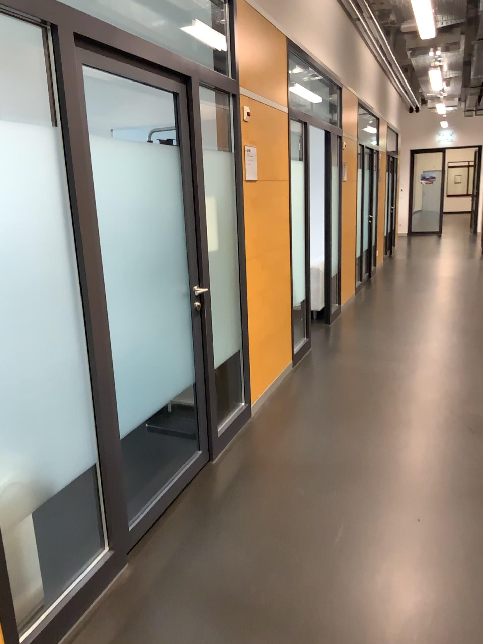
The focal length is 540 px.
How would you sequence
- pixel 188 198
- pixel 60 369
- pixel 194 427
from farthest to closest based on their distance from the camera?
pixel 194 427 > pixel 188 198 > pixel 60 369

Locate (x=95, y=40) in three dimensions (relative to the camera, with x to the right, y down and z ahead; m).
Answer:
(-0.54, -1.03, 2.00)

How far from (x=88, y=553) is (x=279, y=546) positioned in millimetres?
824

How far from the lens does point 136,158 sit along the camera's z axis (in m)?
2.28

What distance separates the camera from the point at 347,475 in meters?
2.88

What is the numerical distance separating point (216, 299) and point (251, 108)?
1.28m

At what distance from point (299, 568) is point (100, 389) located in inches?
42.7

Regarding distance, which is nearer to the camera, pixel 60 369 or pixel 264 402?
pixel 60 369

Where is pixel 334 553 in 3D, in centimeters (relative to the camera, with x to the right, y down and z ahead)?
(40, 101, 227)

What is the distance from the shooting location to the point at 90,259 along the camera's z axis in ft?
6.42

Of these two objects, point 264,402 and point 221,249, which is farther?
point 264,402

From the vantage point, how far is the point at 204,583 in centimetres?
212

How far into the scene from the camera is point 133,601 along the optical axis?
6.73 ft

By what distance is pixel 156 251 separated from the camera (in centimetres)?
249

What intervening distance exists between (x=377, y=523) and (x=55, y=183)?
6.54ft

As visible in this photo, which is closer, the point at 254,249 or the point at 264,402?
the point at 254,249

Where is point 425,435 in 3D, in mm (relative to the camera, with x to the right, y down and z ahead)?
(1134, 738, 3295)

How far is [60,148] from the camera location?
187cm

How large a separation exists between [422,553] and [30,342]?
5.86 ft

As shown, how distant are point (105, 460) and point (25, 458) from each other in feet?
1.31

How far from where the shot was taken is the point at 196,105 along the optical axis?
2805 mm

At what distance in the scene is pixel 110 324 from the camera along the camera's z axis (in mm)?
2158

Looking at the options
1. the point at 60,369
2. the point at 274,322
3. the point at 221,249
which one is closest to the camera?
the point at 60,369
